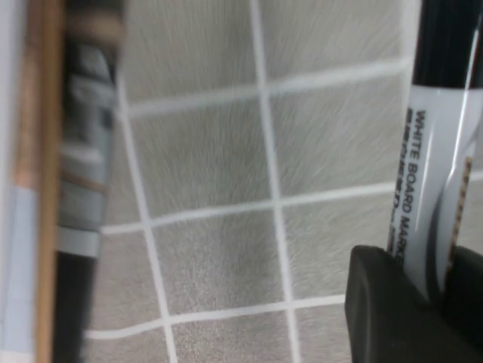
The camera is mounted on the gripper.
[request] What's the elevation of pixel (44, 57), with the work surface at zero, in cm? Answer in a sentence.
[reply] It's 1.6cm up.
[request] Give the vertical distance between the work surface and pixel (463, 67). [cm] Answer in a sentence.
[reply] It's 7.3cm up.
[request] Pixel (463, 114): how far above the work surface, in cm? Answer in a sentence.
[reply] Its height is 7.2cm.
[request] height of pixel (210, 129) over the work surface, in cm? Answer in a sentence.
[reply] Its height is 0.0cm.
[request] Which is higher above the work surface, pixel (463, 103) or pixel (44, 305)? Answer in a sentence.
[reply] It's pixel (463, 103).
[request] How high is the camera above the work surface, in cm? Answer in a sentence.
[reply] The camera is at 16.3cm.
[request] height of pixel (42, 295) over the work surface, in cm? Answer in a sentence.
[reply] It's 1.7cm up.
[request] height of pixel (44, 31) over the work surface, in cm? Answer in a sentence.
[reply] Its height is 1.6cm.
